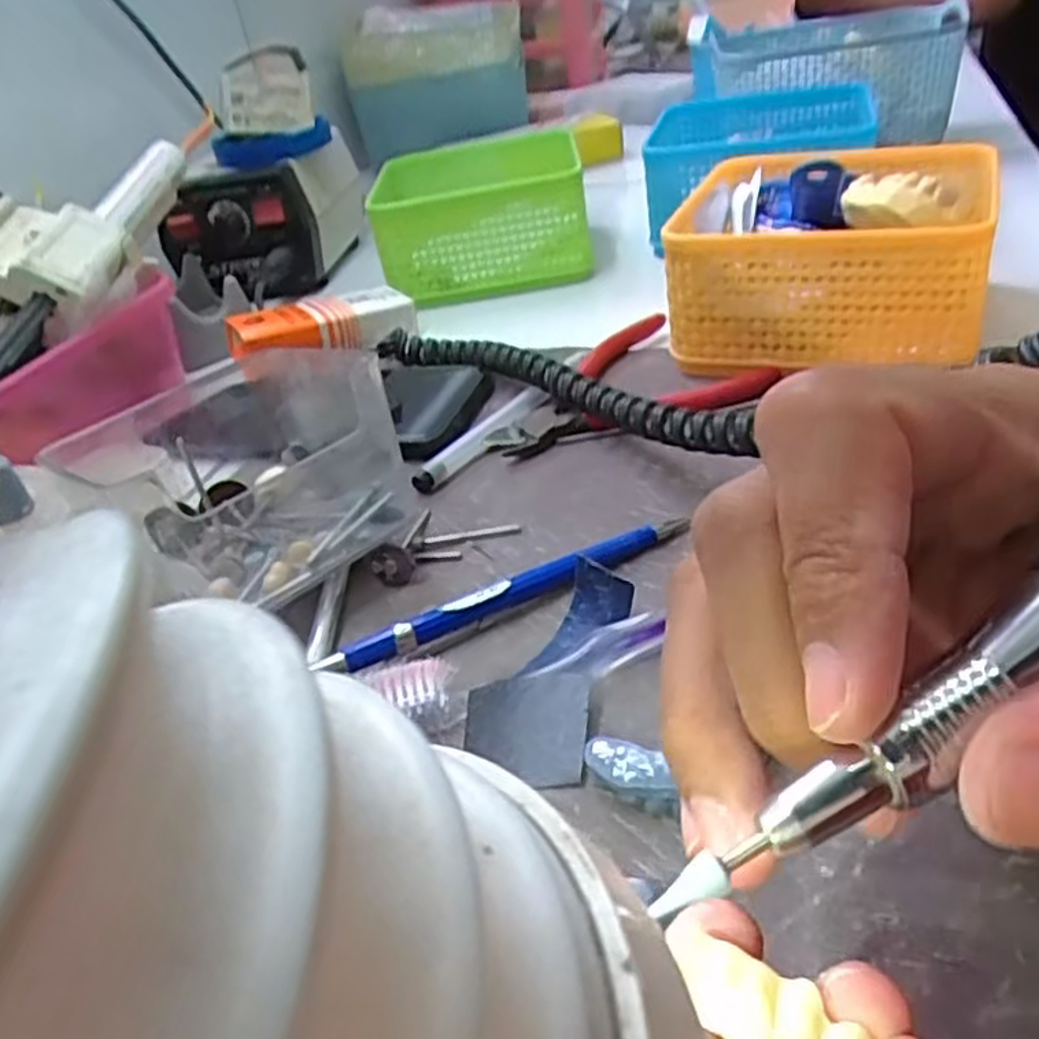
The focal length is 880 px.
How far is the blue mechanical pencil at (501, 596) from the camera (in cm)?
28.4
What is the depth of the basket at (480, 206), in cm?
57.8
